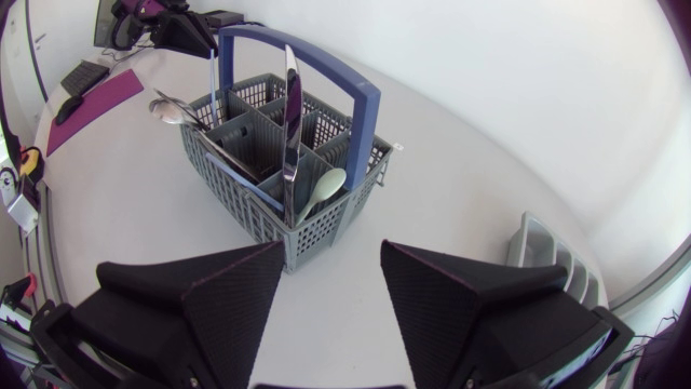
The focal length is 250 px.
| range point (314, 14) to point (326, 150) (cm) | 68.4 |
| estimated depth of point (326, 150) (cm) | 26.5 |
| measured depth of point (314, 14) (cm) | 68.9 |
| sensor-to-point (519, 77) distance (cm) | 42.8 |
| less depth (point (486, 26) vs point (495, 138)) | point (486, 26) |
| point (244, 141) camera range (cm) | 29.2 |
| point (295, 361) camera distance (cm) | 20.4 |
